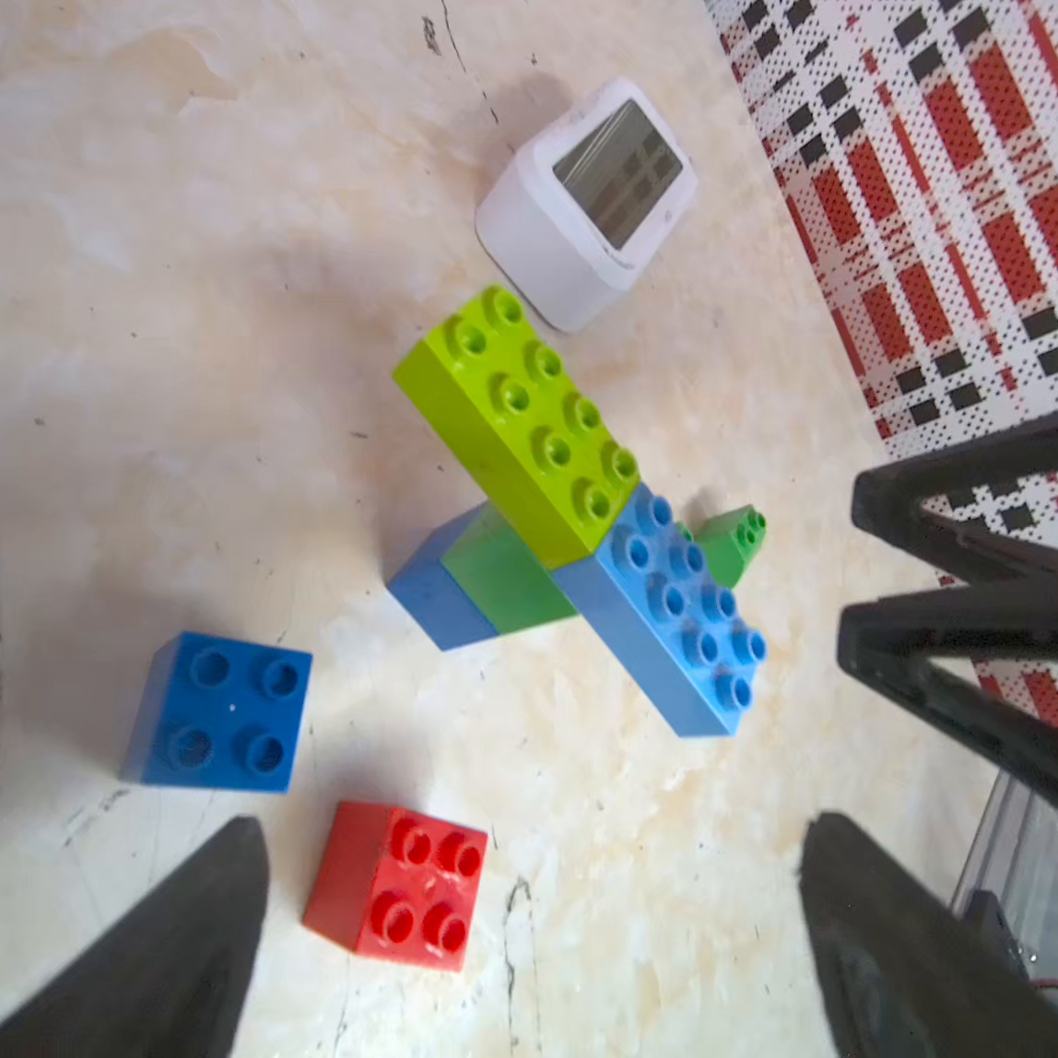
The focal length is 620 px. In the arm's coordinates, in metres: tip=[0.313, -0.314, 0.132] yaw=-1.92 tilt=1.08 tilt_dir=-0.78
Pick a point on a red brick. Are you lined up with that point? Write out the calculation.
Red brick: pixel (394, 887)
Going straight down, the gripper lands at: (280, 840)
Gap right in the image: about 0.020 m
Gap up in the image: about -0.010 m
Image right, in the arm's axes = (cos(yaw), sin(yaw)) = (cos(-1.92), sin(-1.92)) = (-0.342, -0.940)
Image up, in the arm's axes = (-sin(yaw), cos(yaw)) = (0.940, -0.342)
Move = gap right * image right + gap up * image up = 0.020 * (-0.342, -0.940) + (-0.010) * (0.940, -0.342) = (-0.016, -0.015) m
New position = tip + move = (0.313, -0.314) + (-0.016, -0.015) = (0.297, -0.329) m
Length of the move = sqrt((-0.016)^2 + (-0.015)^2) = 0.022 m
Lined up (within 0.02 m)? 0.022 >= 0.02, so no
